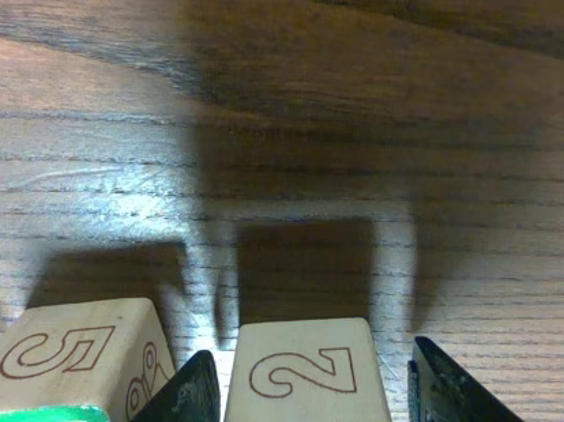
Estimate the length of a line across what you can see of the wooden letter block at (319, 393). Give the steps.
Physical span ~ 2.9 cm
Opposite edges: (229, 393), (383, 393)
Apparent span = 383 - 229 = 154 px
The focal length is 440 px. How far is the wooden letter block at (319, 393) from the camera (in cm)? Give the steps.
Distance from the camera = focal length * physical span / apparent span = 440 * 2.9 / 154 = 8.3 cm
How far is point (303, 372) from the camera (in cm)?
8.6
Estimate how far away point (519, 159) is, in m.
0.09
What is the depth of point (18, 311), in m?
0.10
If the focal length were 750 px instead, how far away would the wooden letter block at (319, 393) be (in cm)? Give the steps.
Distance from the camera = focal length * physical span / apparent span = 750 * 2.9 / 154 = 14.1 cm
